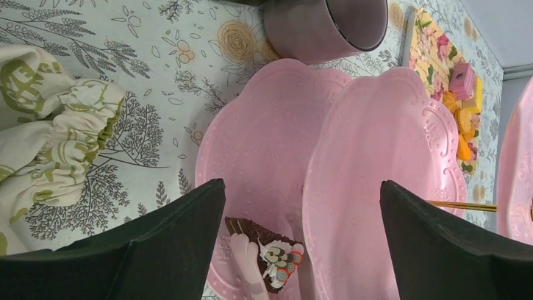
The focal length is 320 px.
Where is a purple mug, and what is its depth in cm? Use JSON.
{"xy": [326, 20], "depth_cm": 24.6}
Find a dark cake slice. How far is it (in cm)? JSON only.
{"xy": [281, 254], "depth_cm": 25.4}
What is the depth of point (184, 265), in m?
0.100
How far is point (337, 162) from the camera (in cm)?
19.9
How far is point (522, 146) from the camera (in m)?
0.174
